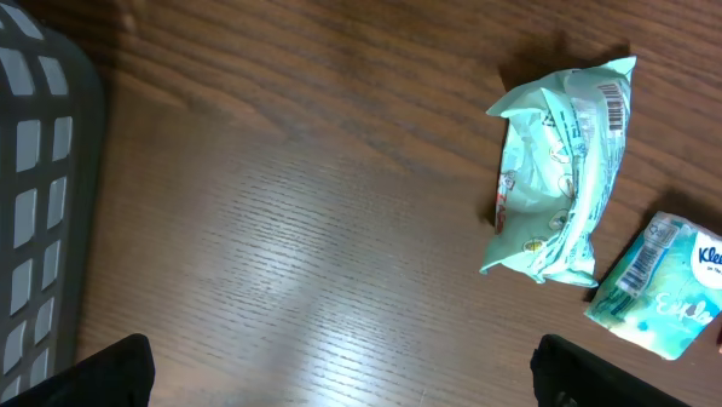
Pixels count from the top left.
Q1. distance from fingertips to the teal packet?
A1. Around 0.157 m.

